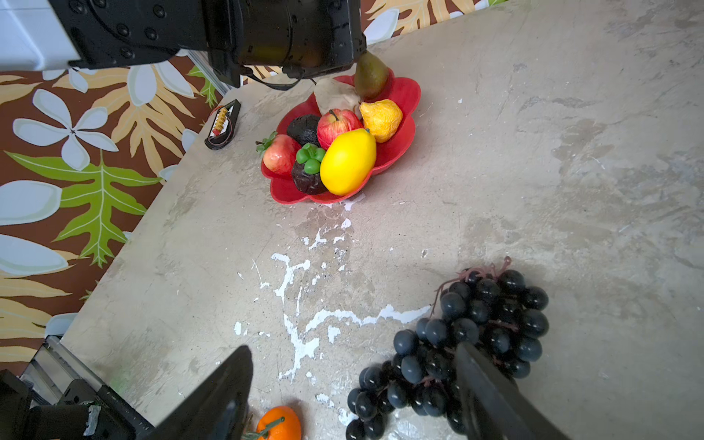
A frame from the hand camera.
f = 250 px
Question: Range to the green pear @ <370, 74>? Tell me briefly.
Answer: Close to 34.8 cm.

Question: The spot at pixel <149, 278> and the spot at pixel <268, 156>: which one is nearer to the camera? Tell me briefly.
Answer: Closer: the spot at pixel <268, 156>

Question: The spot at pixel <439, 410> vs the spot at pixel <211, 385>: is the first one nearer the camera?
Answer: nope

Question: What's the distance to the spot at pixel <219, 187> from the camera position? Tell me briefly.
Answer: Roughly 51.7 cm from the viewpoint.

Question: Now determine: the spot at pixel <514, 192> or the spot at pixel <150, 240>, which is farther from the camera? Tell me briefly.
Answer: The spot at pixel <150, 240> is more distant.

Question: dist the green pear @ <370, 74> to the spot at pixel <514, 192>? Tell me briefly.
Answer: I'd say 23.5 cm.

